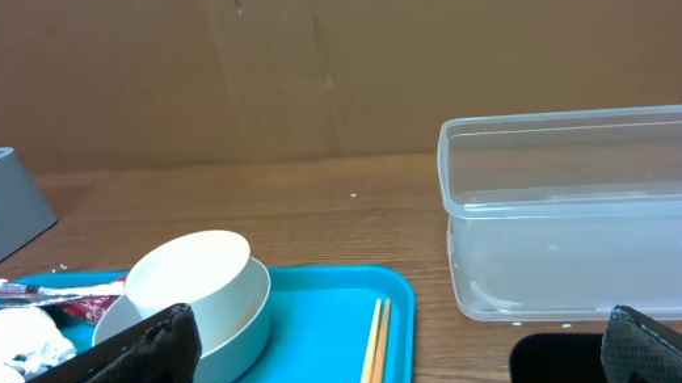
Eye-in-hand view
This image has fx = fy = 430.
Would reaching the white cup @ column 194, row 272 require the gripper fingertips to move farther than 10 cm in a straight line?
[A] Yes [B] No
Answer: A
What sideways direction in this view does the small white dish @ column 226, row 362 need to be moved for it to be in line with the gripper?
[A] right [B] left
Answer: A
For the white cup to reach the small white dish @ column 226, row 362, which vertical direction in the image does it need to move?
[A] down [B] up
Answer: A
